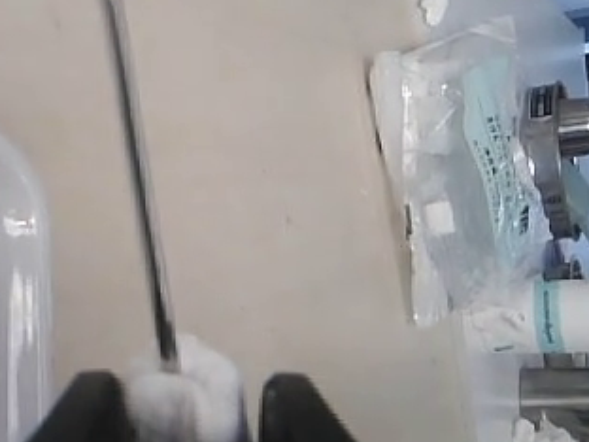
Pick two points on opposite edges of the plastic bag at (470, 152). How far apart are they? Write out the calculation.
True size ~ 22.1 cm
Endpoints: (461, 32), (483, 303)
Apparent size = sqrt((483 - 461)**2 + (303 - 32)**2) = 272 px
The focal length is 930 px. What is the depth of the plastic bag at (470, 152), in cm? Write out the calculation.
Distance = focal length * true size / apparent size = 930 * 22.1 / 272 = 75.6 cm
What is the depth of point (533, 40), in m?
1.330
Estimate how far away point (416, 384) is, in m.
0.666
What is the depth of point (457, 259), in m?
0.713
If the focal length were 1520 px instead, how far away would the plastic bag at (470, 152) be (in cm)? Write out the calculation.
Distance = focal length * true size / apparent size = 1520 * 22.1 / 272 = 123.5 cm
